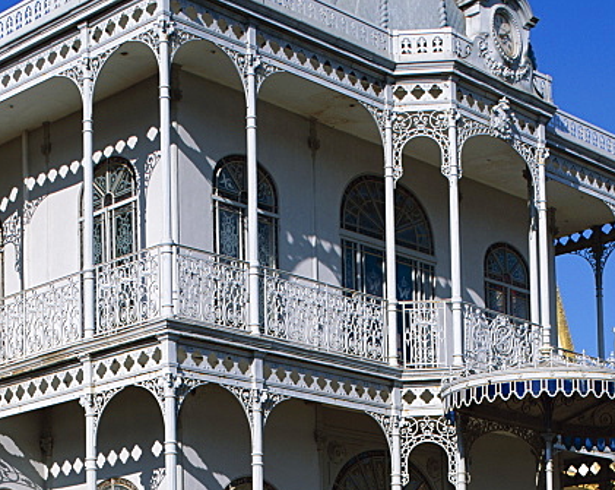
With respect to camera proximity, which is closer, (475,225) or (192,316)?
(192,316)

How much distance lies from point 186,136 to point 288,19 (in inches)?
80.9

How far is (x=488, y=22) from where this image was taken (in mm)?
25250

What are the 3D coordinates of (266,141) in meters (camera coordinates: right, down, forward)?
(-0.56, -1.40, 23.15)

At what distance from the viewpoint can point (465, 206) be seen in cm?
2636

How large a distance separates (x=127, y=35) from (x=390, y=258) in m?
4.78

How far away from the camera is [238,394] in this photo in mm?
20009

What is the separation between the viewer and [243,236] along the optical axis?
22.6 m

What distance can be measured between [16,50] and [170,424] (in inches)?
227

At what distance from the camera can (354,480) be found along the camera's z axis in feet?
77.0

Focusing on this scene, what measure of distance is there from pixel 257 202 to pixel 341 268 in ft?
6.93

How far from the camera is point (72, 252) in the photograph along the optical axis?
23185mm

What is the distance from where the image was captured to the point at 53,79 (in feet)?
71.3

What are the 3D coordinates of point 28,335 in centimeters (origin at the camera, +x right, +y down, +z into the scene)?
(-357, 116, 2164)

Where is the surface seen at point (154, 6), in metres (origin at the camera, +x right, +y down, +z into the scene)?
(-1.79, -2.78, 20.00)

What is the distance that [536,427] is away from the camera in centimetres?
2399

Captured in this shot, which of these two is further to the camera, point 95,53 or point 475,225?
point 475,225

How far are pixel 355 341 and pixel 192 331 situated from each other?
348 centimetres

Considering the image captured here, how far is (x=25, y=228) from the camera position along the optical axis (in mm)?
23970

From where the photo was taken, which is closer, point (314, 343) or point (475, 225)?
point (314, 343)

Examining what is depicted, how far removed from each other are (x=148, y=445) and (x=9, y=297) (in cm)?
276
